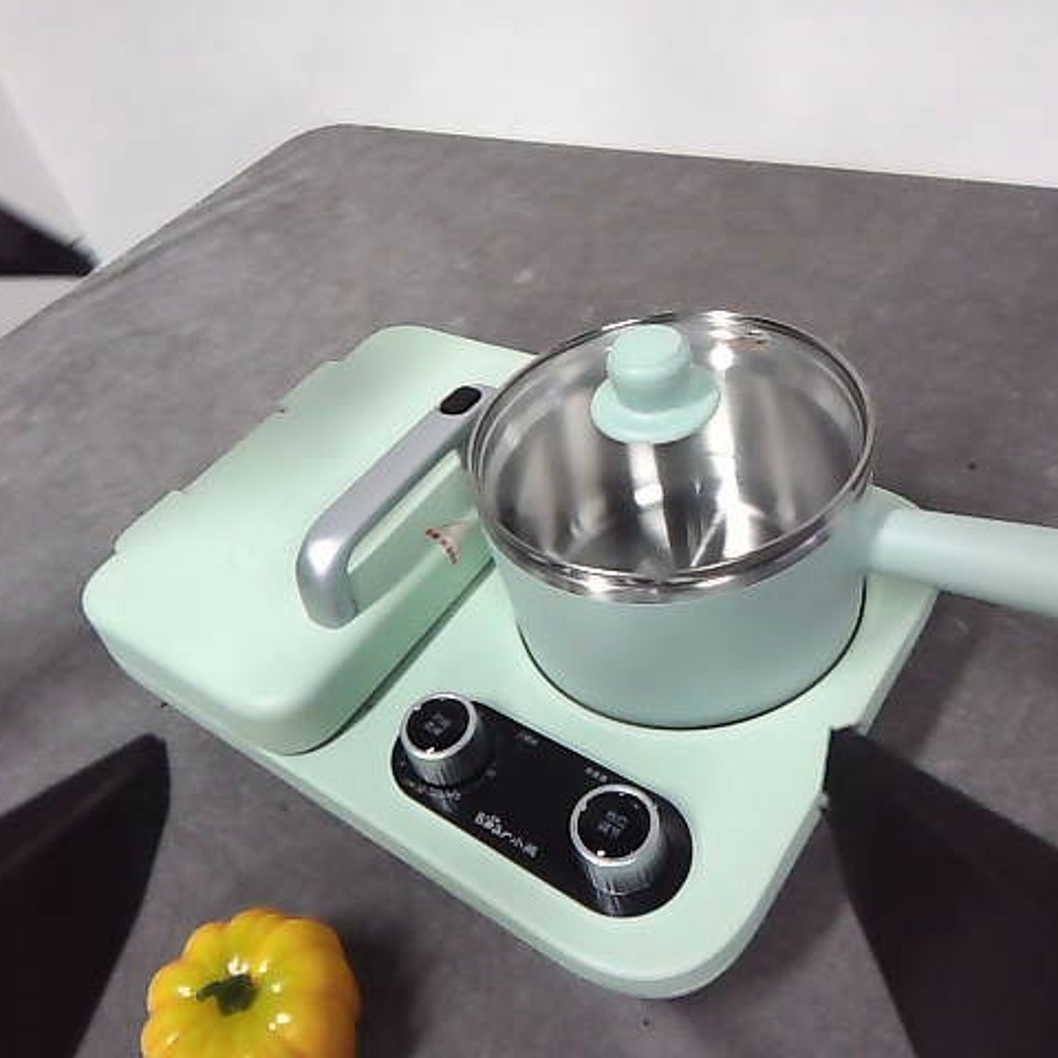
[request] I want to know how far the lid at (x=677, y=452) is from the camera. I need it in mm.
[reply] Roughly 398 mm.
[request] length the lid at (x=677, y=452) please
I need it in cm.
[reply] around 15.3 cm
